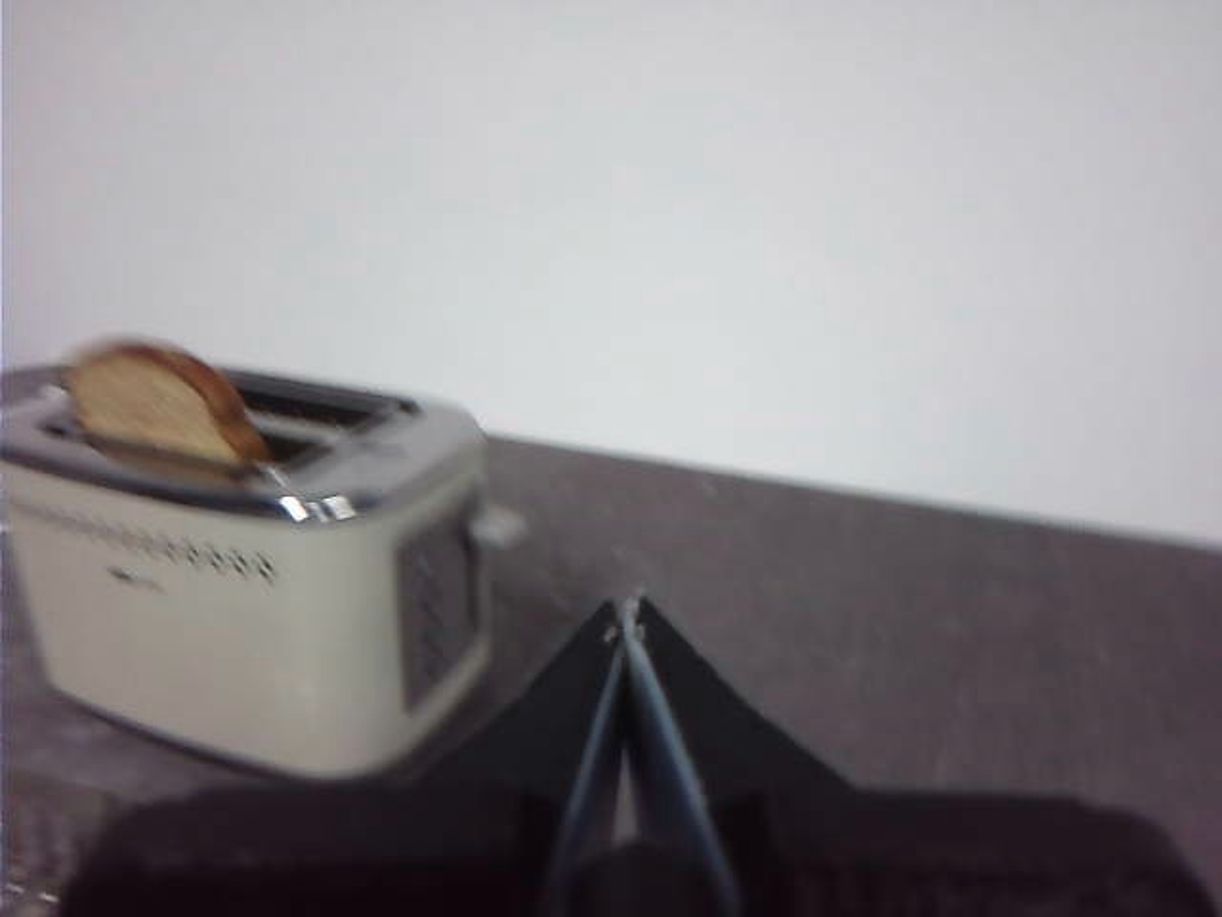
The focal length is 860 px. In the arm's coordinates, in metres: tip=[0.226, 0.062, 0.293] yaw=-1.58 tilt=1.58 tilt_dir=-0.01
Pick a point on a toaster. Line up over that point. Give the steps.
Toaster: pixel (239, 575)
Going straight down, the gripper lands: below the picture
Gap right in the picture ≈ -0.166 m
Gap up in the picture ≈ 0.247 m
Picture right, in the arm's axes = (cos(yaw), sin(yaw)) = (cos(-1.58), sin(-1.58)) = (-0.009, -1.000)
Picture up, in the arm's axes = (-sin(yaw), cos(yaw)) = (1.000, -0.009)
Move = gap right * picture right + gap up * picture up = -0.166 * (-0.009, -1.000) + 0.247 * (1.000, -0.009) = (0.248, 0.164) m
New position = tip + move = (0.226, 0.062) + (0.248, 0.164) = (0.474, 0.226) m
Distance to move = sqrt(0.248^2 + 0.164^2) = 0.297 m
Already lined up (within 0.02 m)? 0.297 >= 0.02, so no
